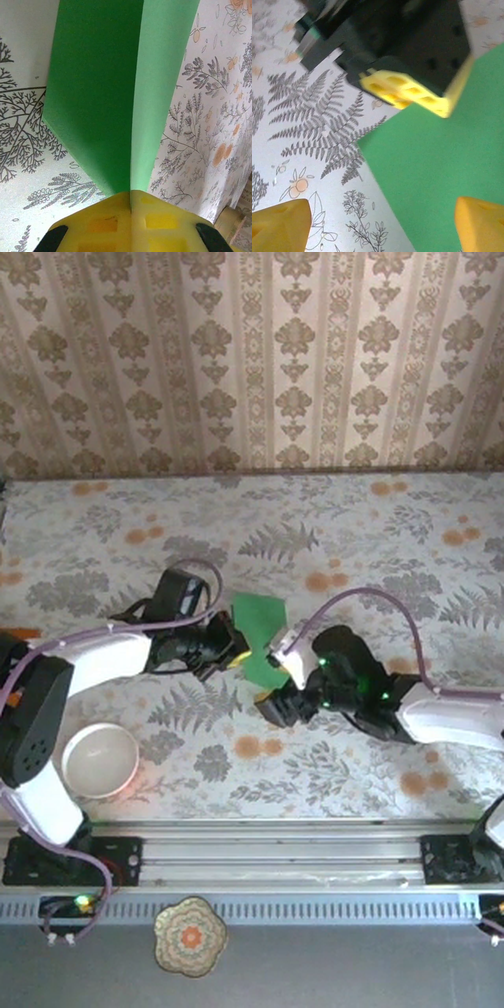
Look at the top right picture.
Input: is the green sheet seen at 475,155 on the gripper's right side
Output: yes
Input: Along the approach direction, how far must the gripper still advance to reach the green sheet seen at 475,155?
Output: ~5.1 cm
